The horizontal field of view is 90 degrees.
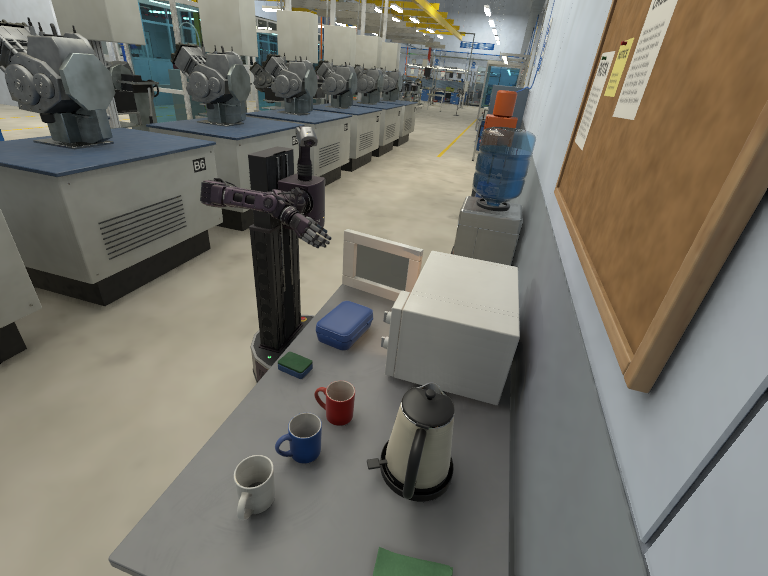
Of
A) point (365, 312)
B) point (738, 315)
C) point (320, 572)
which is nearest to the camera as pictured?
point (738, 315)

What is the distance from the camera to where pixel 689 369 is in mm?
358

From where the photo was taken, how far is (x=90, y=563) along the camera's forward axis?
4.389 ft

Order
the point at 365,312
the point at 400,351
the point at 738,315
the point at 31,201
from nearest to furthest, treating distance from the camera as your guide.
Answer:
the point at 738,315, the point at 400,351, the point at 365,312, the point at 31,201

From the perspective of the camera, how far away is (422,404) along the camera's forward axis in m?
0.839

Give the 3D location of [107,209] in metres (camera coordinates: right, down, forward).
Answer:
(-1.748, -0.496, 2.414)

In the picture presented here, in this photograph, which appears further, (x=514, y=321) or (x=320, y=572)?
(x=514, y=321)

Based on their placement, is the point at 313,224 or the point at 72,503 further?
the point at 72,503

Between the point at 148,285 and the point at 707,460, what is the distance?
131.98 inches

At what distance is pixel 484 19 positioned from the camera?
24254 millimetres

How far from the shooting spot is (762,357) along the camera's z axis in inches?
10.90

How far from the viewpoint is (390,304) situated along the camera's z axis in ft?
5.290

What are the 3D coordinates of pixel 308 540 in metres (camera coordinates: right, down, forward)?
(-0.156, 0.520, 0.787)

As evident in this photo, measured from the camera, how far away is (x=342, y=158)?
592.0cm

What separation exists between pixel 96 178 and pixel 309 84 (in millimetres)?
3533

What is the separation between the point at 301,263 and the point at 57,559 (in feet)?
8.116

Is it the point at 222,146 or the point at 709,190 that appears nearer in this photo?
the point at 709,190

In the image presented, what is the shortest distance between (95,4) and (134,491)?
325.5 cm

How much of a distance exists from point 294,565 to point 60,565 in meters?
1.188

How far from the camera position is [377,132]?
7.306 metres

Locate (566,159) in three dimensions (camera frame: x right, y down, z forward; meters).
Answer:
(0.530, -0.374, 1.110)

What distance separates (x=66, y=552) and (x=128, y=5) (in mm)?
3502

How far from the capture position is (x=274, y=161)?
63.57 inches
